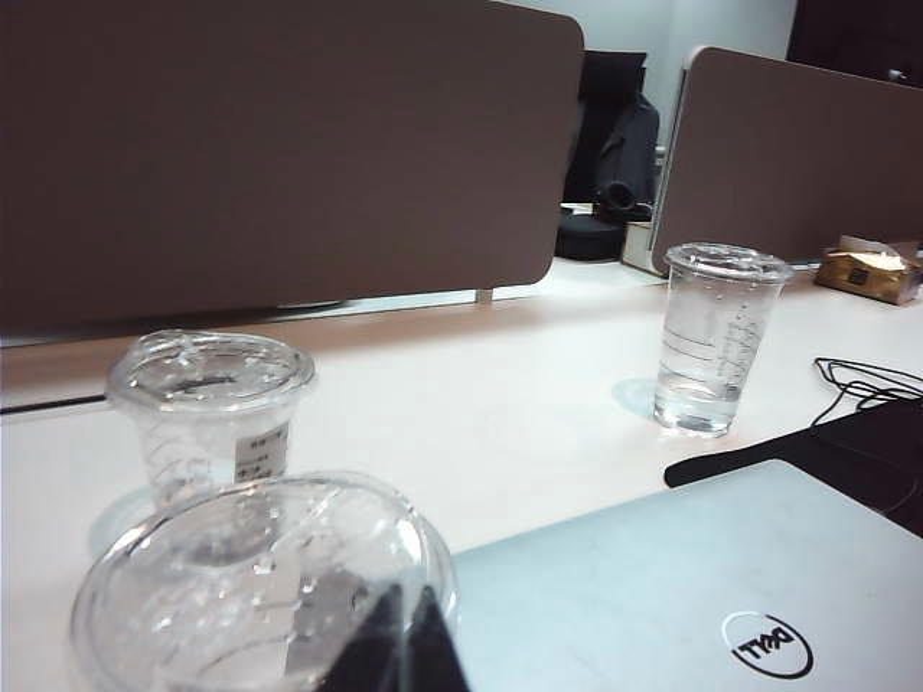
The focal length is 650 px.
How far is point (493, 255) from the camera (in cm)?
83.4
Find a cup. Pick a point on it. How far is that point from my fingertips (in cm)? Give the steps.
Where the fingertips would meet: pixel (409, 610), depth ≈ 9.5 cm
Cup: pixel (726, 287), depth ≈ 49.8 cm
Forward = object depth - fingertip depth = 49.8 - 9.5 = 40.3 cm
Right of the fingertips ≈ 20.1 cm
Down from the fingertips ≈ -8.4 cm
Total distance = √(forward² + right² + down²) = √(40.3² + 20.1² + (-8.4)²) = 45.8 cm
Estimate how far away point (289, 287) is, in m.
0.700
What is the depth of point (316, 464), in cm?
46.2
